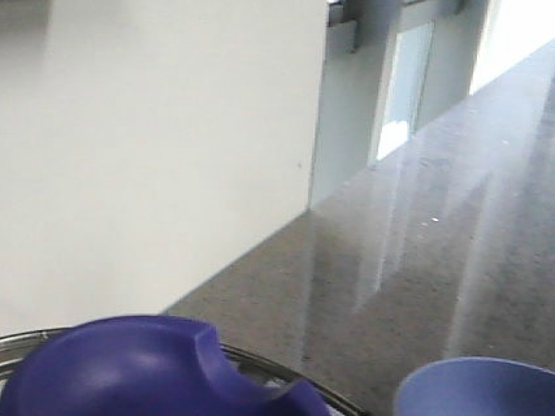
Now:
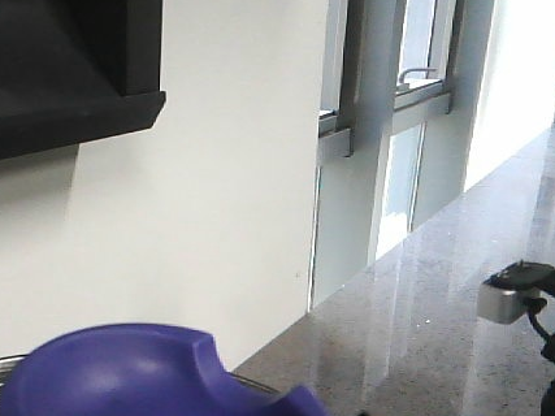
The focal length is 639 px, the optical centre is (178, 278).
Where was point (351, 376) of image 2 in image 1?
[353, 272]
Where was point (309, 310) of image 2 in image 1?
[310, 204]
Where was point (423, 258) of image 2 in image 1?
[430, 156]
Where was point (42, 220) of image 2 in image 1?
[17, 66]
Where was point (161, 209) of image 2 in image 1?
[157, 71]
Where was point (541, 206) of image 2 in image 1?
[554, 107]
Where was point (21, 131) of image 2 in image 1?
out of view
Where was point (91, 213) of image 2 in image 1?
[76, 65]
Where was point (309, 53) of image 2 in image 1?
out of view
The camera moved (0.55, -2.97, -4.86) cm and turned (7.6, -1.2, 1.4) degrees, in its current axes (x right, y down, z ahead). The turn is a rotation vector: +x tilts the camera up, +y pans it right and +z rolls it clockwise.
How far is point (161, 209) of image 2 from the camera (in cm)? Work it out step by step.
In image 1: (157, 71)
Lens distortion: small
Corrected for the turn = (157, 71) rotated by (-7.6, 1.2, -1.4) degrees = (167, 162)
Disparity in y = 162 − 209 = -47 px
Pixels from centre = 162 − 278 = -116 px
Depth = (focal length × move down − pixels from centre × move ahead) ÷ disparity = (639 × (-2.97) − (-116) × (-4.86)) ÷ (-47) = (-1897.83 − 563.76) ÷ (-47) = -2461.59 ÷ (-47) = 52.4 cm
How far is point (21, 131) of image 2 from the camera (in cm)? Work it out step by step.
In image 1: out of view, so can't triangulate
Depth by eye ≈ 31.9 cm
